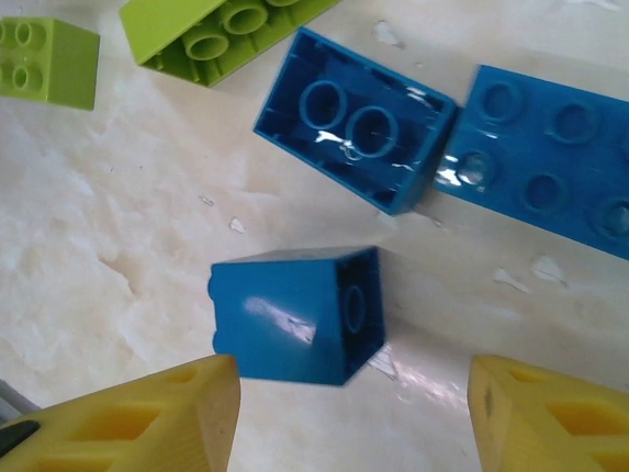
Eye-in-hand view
[request] If you slide a sheet of paper down over the printed photo from its top edge, which of the green brick at x=225, y=2 or the blue lego at x=601, y=170 gets hidden first?
[reply] The green brick.
[request] From the camera's view, which of left or right makes the statement 'the green brick at x=225, y=2 lies to the ___ of the blue building block at x=362, y=123' untrue?
[reply] Right.
[request] Scanning the image column by column from right to left, which do you reach first, the blue building block at x=362, y=123 or the blue lego at x=601, y=170?
[reply] The blue lego.
[request] To come at the blue lego at x=601, y=170 from its side facing away from the gripper, should you approach it from its right or left, in the camera's view?
[reply] Right.
